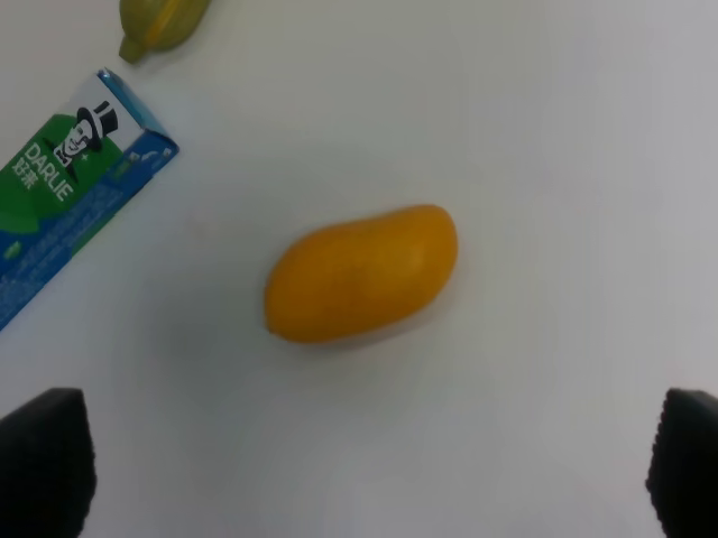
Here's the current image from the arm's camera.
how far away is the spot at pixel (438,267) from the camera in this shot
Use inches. 14.4 inches
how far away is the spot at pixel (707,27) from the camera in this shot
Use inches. 15.1 inches
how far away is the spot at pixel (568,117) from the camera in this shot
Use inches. 15.7 inches
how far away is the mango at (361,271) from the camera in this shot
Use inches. 14.2 inches
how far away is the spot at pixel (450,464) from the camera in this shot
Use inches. 15.5 inches
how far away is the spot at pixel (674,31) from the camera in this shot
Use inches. 15.3 inches
